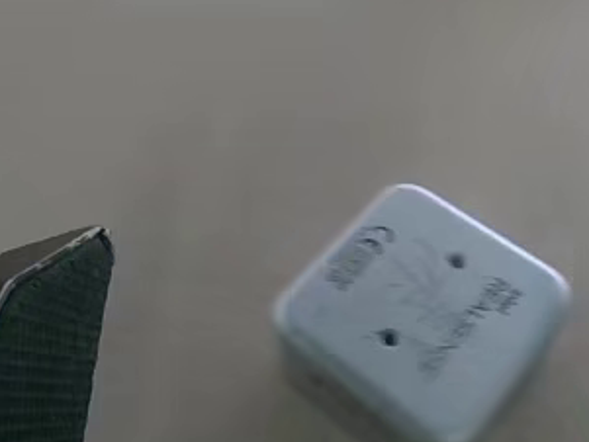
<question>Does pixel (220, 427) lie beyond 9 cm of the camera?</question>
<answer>Yes</answer>
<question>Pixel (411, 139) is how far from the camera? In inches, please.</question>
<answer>~6.5 in</answer>
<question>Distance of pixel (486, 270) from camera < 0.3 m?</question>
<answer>Yes</answer>
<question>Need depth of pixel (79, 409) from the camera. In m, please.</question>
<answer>~0.090 m</answer>
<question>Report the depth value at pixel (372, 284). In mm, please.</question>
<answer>~127 mm</answer>
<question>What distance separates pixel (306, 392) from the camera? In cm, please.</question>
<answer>~13.0 cm</answer>
